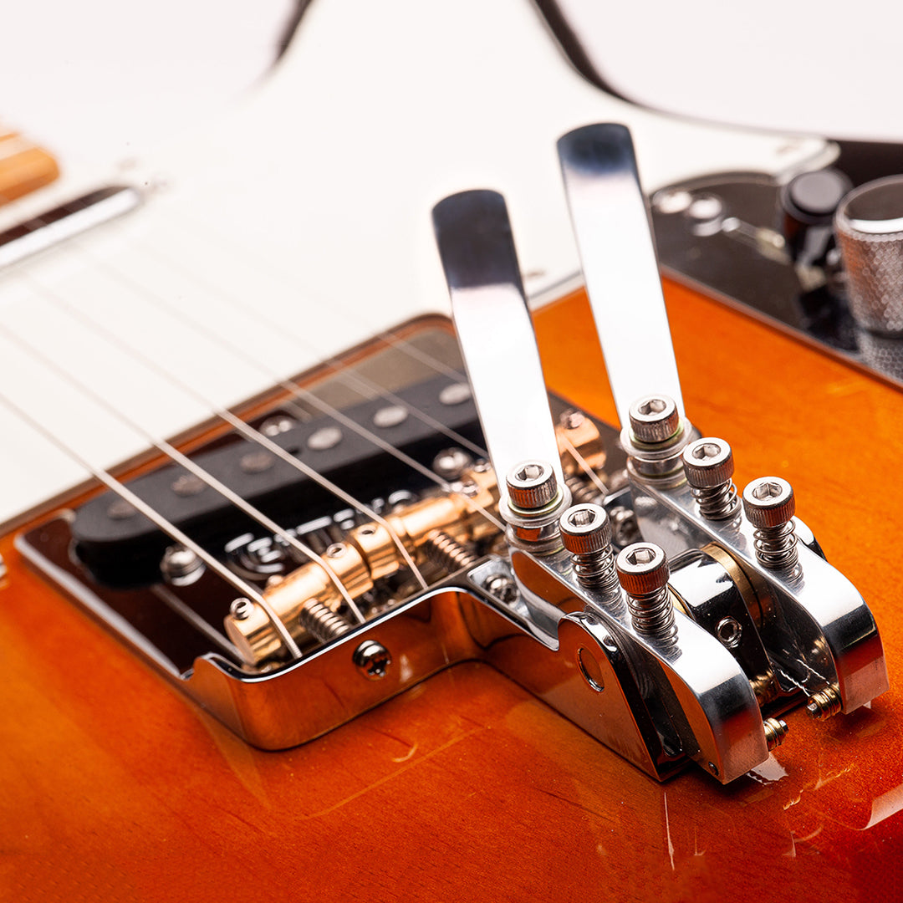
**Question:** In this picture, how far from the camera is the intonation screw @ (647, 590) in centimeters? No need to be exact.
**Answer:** 27 cm

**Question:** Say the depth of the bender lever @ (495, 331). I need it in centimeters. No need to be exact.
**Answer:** 31 cm

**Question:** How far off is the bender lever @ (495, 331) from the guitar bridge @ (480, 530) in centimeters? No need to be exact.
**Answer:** 3 cm

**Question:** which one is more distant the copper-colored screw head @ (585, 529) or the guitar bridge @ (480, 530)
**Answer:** the guitar bridge

